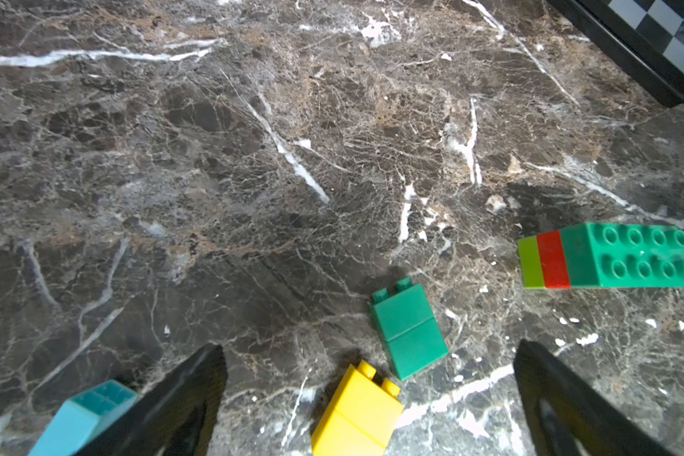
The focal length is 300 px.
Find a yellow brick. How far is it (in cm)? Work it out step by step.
Location: (355, 416)
Endpoints: (328, 403), (390, 437)
Size in the image = sqrt((390 - 328)^2 + (437 - 403)^2) = 71 px
True size: about 3.5 cm
Distance from the camera = focal length * true size / size in the image = 300 * 3.5 / 71 = 14.8 cm
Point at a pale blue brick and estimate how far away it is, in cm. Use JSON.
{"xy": [79, 421], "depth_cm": 11.8}
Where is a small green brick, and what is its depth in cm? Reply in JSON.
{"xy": [409, 332], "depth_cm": 16.7}
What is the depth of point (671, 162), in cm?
27.1
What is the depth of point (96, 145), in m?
0.180
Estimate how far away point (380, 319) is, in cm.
16.7
